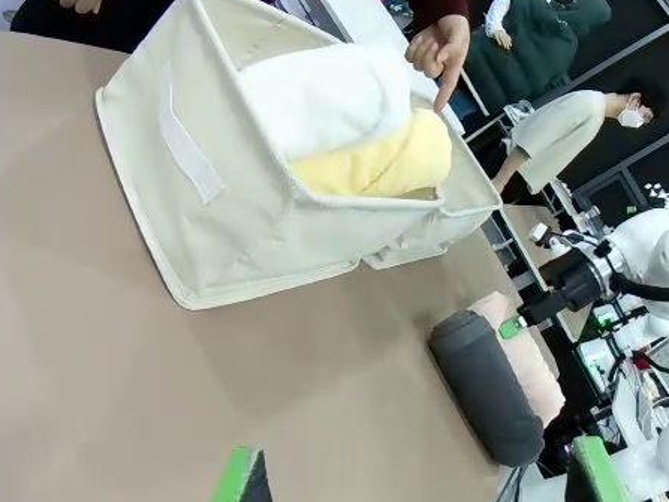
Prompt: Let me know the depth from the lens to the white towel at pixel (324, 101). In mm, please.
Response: Roughly 394 millimetres

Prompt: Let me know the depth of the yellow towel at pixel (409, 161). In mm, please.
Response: Roughly 506 millimetres

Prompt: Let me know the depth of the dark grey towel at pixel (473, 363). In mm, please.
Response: Roughly 640 millimetres

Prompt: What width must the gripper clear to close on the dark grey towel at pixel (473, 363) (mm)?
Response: Roughly 77 millimetres

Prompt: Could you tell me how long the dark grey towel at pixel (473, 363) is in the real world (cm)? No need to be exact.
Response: Roughly 21 centimetres

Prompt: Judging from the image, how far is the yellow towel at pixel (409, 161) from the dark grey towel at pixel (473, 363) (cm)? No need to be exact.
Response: Roughly 26 centimetres

